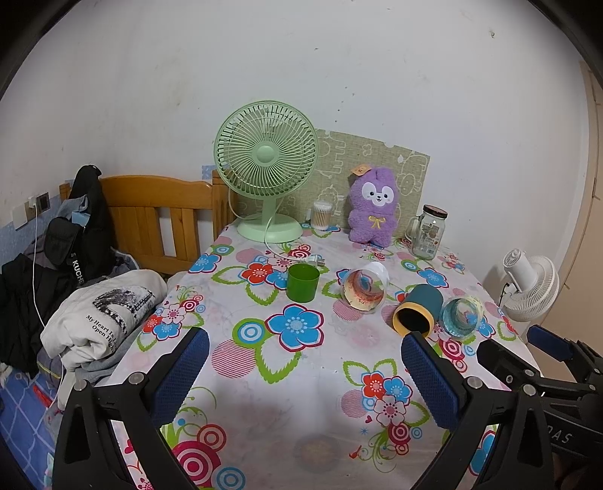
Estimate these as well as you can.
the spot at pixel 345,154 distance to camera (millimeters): 608
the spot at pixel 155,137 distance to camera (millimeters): 570
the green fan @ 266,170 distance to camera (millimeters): 436
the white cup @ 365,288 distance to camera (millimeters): 430
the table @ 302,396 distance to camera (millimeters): 232
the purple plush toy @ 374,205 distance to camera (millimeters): 579
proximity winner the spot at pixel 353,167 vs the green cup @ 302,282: green cup @ 302,282
